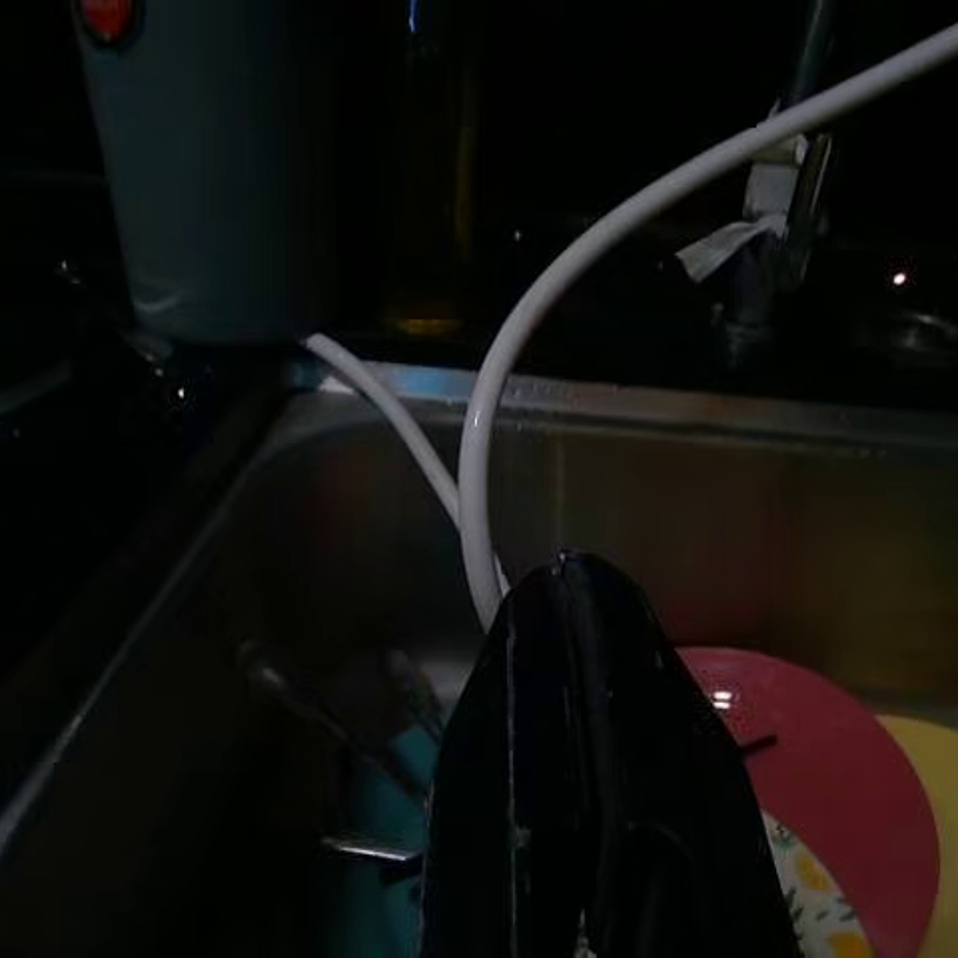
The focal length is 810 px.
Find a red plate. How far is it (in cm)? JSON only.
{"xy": [835, 777], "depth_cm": 42.1}
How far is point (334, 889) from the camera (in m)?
0.39
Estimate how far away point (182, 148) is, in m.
0.37
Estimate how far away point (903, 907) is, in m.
0.36
